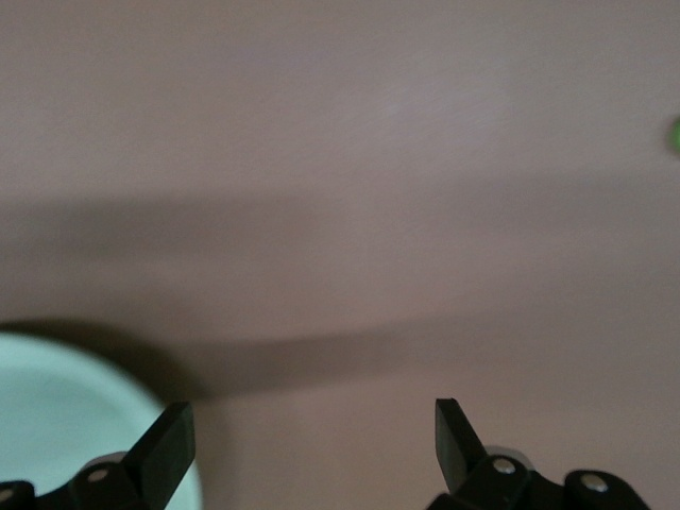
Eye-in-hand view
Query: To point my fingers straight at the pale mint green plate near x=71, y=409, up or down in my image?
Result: Down.
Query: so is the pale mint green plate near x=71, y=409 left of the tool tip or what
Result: Yes.
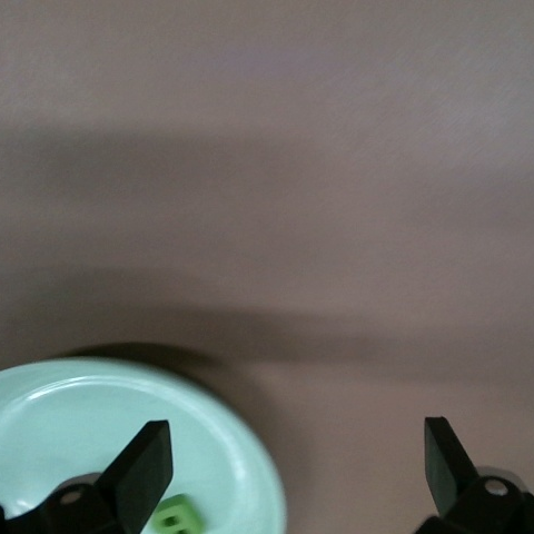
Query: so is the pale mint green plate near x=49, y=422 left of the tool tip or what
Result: Yes.
